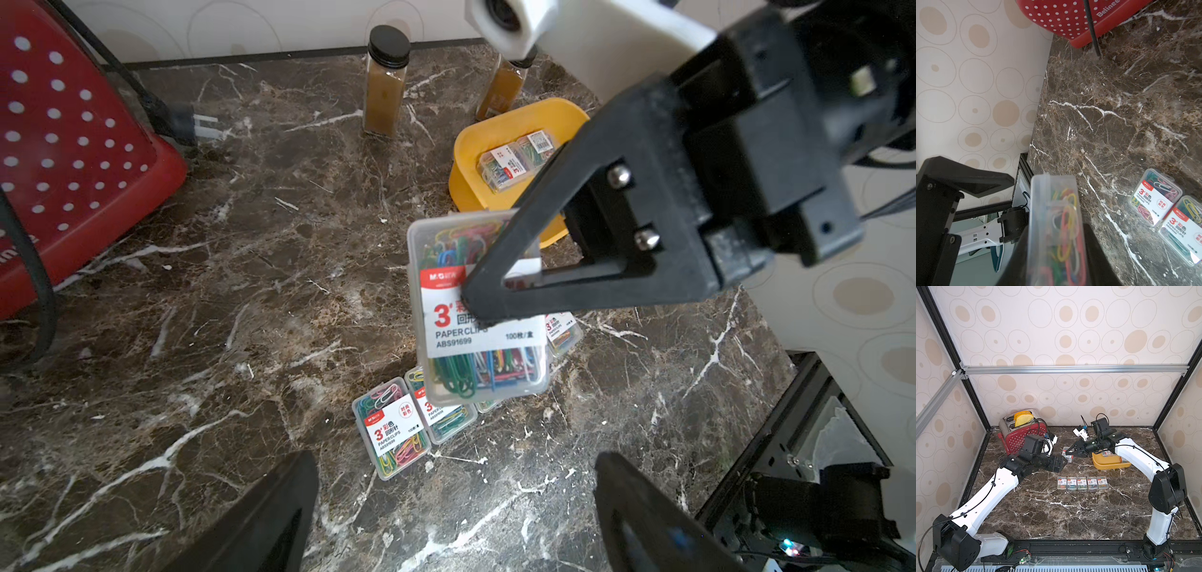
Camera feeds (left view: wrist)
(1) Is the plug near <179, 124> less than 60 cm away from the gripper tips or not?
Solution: Yes
